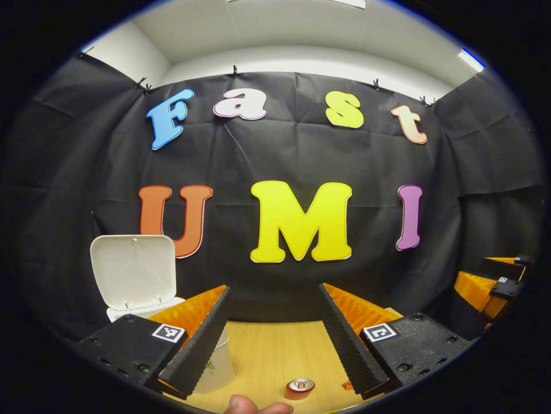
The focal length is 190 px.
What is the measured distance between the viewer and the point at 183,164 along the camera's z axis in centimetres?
62.0

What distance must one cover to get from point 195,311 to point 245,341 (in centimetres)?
59.4

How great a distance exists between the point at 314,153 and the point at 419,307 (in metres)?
0.959

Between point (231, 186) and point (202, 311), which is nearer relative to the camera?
point (202, 311)

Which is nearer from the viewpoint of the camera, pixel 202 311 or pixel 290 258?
pixel 202 311

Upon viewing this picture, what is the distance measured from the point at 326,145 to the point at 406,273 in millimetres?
674

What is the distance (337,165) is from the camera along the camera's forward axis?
2.060 ft

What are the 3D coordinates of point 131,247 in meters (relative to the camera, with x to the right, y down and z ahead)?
(-0.282, 0.086, 0.268)

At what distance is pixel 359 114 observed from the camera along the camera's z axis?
641 millimetres

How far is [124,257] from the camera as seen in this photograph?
0.253 m

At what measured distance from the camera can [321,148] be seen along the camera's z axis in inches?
25.09

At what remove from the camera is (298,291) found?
0.568m

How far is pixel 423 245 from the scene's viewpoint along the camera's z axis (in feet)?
1.881

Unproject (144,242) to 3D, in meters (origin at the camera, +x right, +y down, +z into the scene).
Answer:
(-0.266, 0.079, 0.296)

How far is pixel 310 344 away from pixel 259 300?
262 millimetres

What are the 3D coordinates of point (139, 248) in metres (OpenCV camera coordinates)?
(-0.273, 0.090, 0.284)

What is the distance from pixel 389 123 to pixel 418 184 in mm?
326

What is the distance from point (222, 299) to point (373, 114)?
2.946 ft

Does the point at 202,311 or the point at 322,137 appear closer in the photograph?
the point at 202,311

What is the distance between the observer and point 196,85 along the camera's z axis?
0.658 metres

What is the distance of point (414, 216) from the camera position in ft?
1.893
